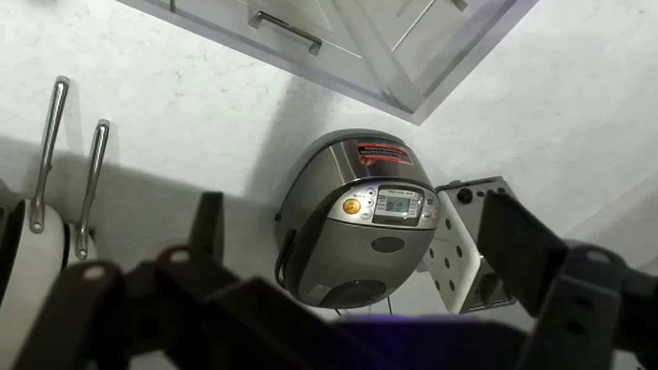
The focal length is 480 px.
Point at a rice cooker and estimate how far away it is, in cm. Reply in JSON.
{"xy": [357, 217], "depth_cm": 74.1}
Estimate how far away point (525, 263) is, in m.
0.13
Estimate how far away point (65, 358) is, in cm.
8.3
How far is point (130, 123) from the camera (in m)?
0.77
